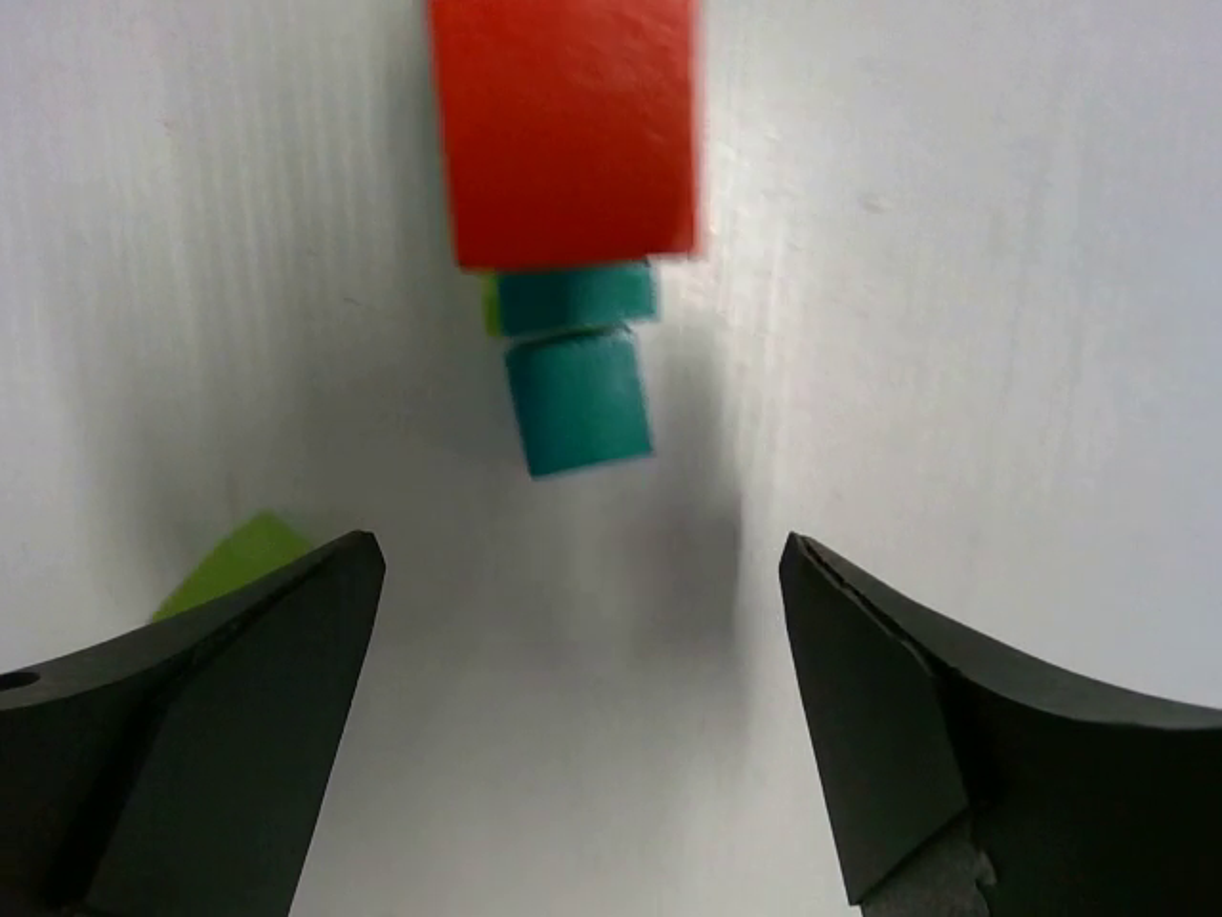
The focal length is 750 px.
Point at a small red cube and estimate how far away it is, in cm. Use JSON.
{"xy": [569, 125], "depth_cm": 6.8}
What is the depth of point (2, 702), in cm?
6.8
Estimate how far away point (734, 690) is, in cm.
18.6
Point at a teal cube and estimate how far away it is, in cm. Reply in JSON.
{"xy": [579, 400], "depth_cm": 13.9}
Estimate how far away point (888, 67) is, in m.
0.155
